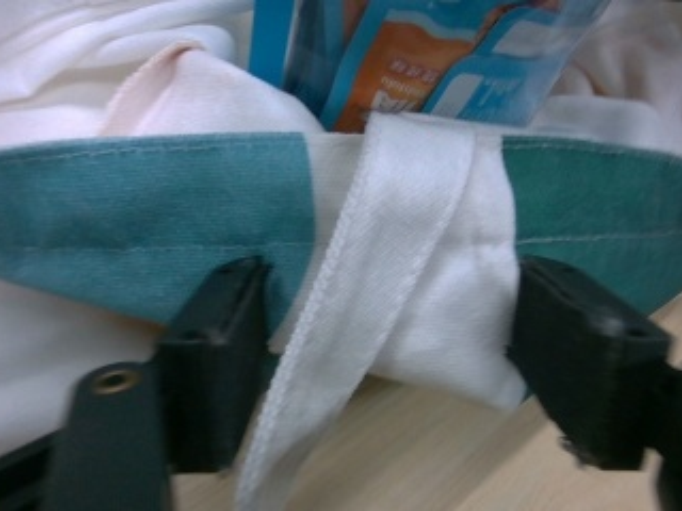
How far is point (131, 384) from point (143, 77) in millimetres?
117

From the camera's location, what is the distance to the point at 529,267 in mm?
92

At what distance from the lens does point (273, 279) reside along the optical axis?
3.92 inches

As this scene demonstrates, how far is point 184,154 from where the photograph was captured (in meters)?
0.09

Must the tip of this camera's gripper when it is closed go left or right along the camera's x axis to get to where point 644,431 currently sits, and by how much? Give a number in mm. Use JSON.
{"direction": "right", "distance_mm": 34}

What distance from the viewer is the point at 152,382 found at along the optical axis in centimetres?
6.6

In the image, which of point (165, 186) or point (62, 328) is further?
point (62, 328)

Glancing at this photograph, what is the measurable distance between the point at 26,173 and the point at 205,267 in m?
0.04

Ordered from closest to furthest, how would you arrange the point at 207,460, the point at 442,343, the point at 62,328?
the point at 207,460 < the point at 442,343 < the point at 62,328

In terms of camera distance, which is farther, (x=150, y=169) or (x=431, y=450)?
(x=431, y=450)

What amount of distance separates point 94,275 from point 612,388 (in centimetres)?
9.5

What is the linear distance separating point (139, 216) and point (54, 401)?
81 mm

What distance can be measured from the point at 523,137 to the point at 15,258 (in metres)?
0.11

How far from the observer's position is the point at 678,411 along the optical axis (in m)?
0.06

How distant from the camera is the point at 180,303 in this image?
0.320ft

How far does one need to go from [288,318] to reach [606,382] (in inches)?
2.48

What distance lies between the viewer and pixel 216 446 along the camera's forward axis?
72 millimetres

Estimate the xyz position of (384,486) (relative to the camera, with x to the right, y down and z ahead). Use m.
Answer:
(0.015, 0.080, 0.158)

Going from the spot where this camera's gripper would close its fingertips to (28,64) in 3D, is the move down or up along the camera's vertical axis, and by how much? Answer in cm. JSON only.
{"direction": "up", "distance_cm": 9.1}

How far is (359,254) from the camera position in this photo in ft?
0.28

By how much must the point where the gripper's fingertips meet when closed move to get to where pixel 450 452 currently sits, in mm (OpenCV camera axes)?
(28, 66, 58)

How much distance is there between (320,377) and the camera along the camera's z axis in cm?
8.8

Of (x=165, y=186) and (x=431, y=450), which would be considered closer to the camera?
(x=165, y=186)

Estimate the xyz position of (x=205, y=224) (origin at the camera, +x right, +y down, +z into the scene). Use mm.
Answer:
(-27, -6, 94)

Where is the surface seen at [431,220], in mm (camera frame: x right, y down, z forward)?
(18, -7, 89)

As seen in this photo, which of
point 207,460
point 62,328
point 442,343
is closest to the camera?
point 207,460

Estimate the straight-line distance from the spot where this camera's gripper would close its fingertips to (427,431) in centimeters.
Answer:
8.6
